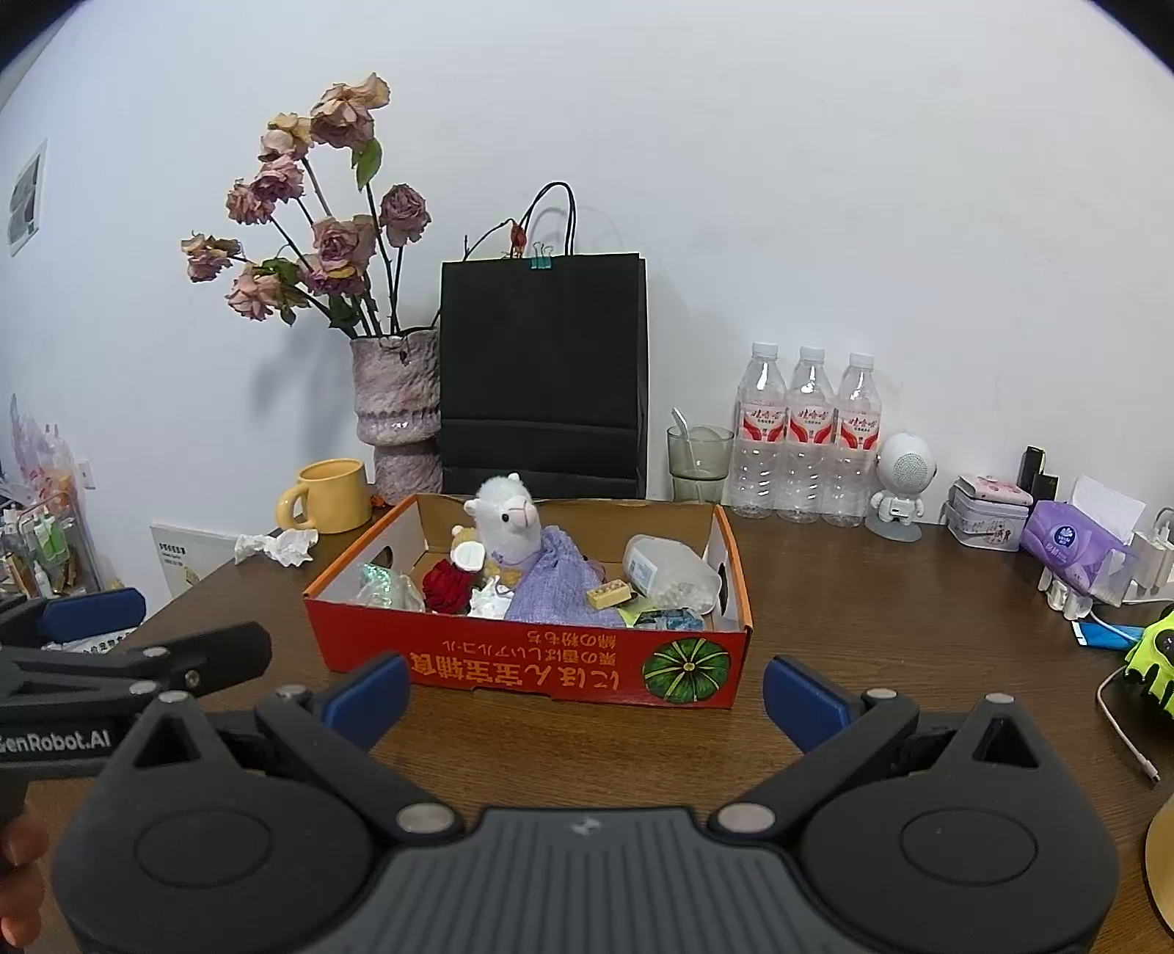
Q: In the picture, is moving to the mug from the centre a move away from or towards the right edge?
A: away from
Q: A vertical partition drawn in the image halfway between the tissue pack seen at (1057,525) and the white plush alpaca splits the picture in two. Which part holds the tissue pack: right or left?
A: right
